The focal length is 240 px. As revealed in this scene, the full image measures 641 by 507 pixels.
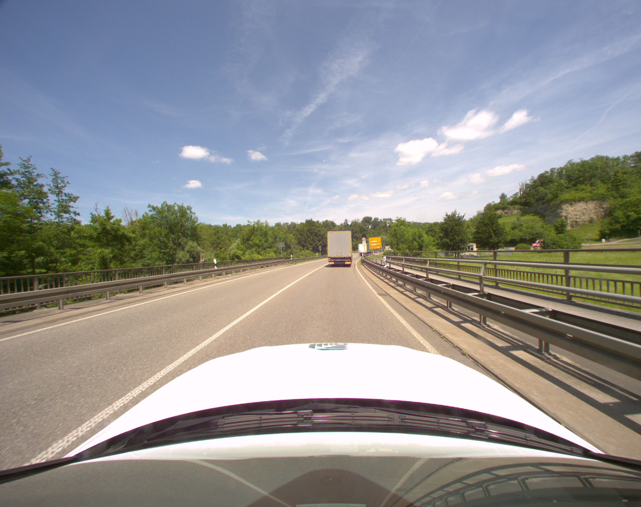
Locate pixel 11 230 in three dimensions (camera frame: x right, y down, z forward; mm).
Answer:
(-20027, -1393, 15337)

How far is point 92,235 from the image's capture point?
630 inches

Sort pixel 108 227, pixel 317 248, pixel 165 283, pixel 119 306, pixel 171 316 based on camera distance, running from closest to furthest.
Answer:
pixel 171 316 < pixel 119 306 < pixel 165 283 < pixel 108 227 < pixel 317 248

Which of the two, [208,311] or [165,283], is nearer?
[208,311]

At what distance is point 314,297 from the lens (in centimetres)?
819

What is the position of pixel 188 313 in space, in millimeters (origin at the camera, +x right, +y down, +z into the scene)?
(-3586, 1583, 6300)

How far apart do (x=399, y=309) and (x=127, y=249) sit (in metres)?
24.1

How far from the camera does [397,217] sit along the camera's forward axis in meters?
41.5

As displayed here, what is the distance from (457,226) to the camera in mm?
64062

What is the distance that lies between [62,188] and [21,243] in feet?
19.0

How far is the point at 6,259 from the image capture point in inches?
524

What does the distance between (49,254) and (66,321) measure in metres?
14.6

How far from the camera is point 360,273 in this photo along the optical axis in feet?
57.3

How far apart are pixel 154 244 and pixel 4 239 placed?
28518mm

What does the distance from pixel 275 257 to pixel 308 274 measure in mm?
13579

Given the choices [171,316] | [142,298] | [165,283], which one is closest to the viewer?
[171,316]

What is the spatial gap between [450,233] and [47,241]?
238 ft

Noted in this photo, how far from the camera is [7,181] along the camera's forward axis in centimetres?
1648

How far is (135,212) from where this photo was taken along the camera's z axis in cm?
4607

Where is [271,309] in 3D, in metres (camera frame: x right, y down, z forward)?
(-1.48, 1.58, 6.70)

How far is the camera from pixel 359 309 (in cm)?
649

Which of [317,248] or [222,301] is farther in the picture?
[317,248]

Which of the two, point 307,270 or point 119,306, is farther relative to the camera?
point 307,270
